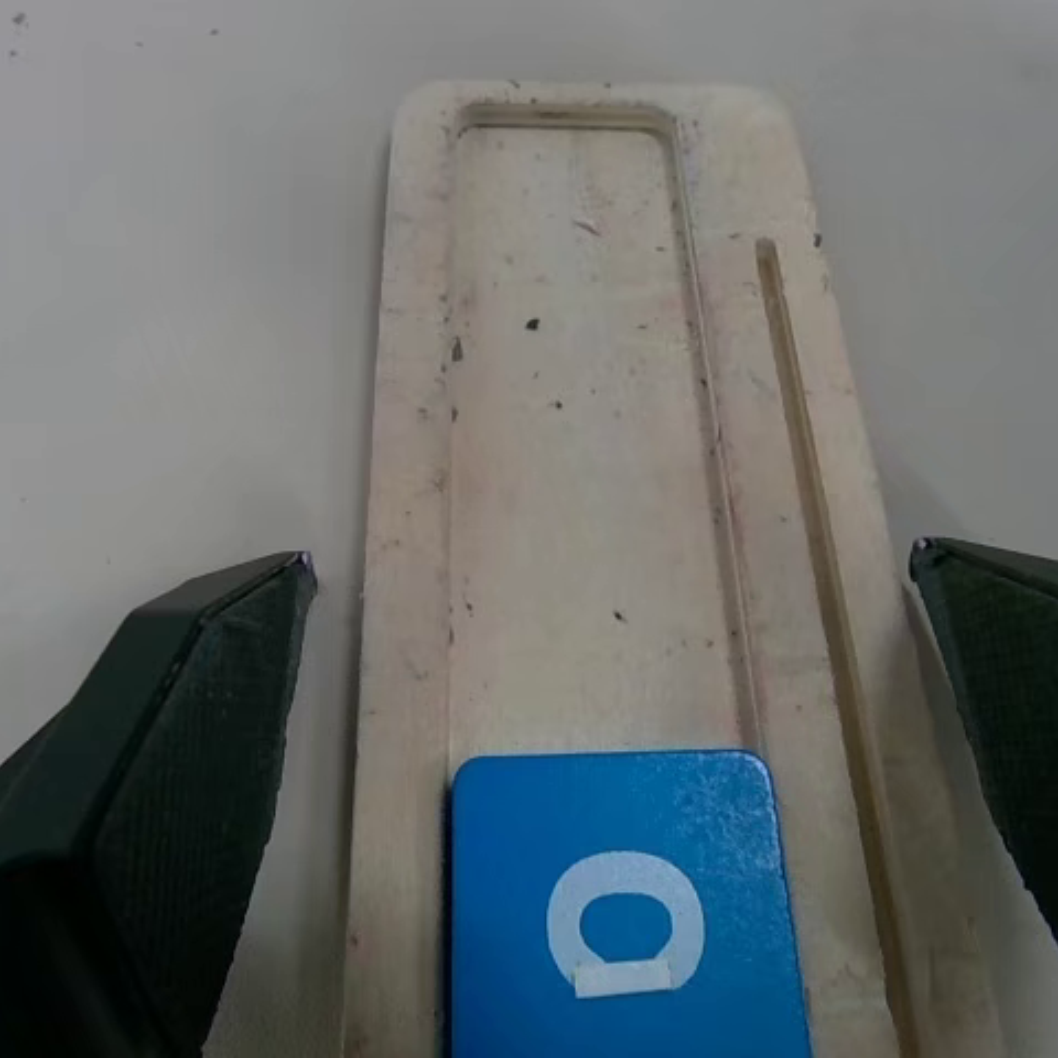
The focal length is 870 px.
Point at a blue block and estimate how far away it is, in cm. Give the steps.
Position in the image: (620, 898)
Edge pixels: (452, 904), (787, 904)
Span in pixels = 787 - 452 = 335 px
Actual span: about 3.2 cm
Distance from the camera = focal length * actual span / span in pixels = 870 * 3.2 / 335 = 8.3 cm
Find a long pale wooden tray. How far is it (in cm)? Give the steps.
Position in the image: (631, 552)
Edge pixels: (366, 569), (893, 569)
Span in pixels = 893 - 366 = 527 px
Actual span: about 6.2 cm
Distance from the camera = focal length * actual span / span in pixels = 870 * 6.2 / 527 = 10.2 cm
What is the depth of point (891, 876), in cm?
8.8
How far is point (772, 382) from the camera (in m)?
0.113
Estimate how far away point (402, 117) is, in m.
0.131
